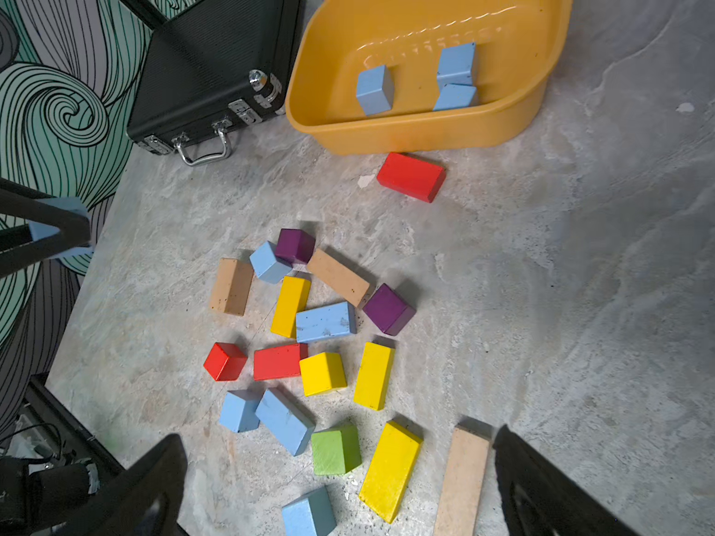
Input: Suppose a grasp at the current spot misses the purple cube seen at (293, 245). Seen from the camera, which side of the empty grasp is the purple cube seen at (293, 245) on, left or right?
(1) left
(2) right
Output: (1)
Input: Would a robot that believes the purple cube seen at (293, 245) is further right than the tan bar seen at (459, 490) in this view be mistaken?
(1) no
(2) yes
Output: (2)
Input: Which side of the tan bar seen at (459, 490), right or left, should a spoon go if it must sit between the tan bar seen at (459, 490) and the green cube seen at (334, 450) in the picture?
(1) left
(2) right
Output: (1)
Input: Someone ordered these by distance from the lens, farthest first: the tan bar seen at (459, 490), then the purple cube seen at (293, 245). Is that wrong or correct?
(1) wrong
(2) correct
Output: (1)
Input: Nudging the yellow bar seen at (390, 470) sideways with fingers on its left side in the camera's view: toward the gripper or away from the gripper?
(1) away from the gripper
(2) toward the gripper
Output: (1)
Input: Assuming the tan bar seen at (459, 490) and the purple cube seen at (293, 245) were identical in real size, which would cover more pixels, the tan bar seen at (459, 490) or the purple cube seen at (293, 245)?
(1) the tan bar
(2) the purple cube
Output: (1)
